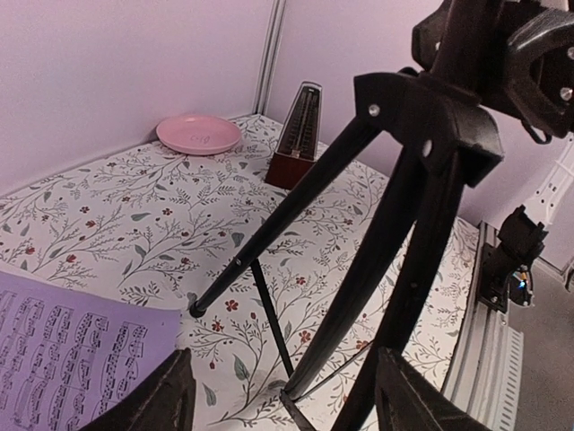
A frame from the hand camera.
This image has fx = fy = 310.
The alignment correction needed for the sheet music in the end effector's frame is 23 centimetres to the left and 16 centimetres down.
